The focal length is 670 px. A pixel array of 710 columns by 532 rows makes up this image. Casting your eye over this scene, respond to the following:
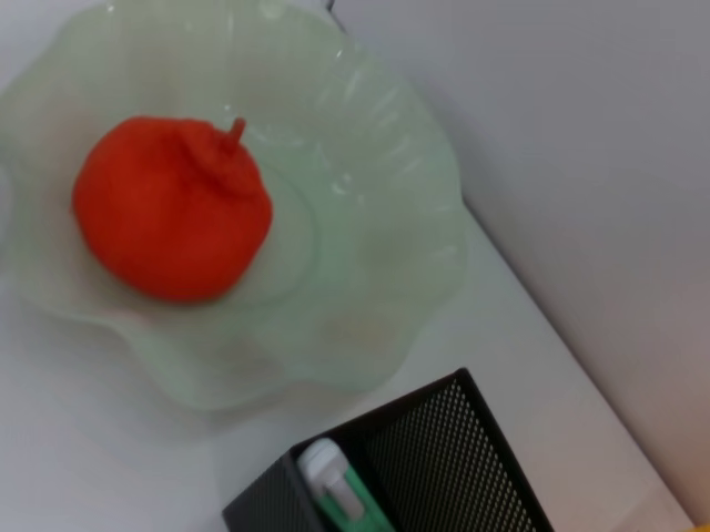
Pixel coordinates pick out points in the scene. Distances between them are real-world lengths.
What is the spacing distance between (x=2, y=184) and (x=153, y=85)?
0.083 m

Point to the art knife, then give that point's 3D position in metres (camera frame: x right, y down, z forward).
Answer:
(343, 493), at (-0.006, 0.069, 0.205)

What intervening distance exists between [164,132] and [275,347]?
0.368ft

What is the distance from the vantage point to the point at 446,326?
1.210 ft

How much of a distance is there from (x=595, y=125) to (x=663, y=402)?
6.08 inches

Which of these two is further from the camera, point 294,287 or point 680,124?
point 294,287

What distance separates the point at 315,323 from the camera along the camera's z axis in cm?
33.7

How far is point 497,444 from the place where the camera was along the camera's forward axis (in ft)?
0.747

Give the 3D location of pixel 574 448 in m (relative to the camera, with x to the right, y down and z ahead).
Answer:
(0.114, 0.097, 0.363)

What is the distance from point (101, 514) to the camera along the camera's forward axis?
26.8 cm

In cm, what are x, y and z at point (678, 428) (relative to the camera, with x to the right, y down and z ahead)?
(17.0, 8.7, 36.5)

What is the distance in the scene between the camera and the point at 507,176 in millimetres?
388

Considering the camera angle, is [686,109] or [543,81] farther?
[543,81]

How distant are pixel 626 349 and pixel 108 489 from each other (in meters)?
0.269

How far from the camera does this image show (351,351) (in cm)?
32.9

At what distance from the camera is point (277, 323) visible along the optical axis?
0.329 metres

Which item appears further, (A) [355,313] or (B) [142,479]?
(A) [355,313]

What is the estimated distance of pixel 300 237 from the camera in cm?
35.5
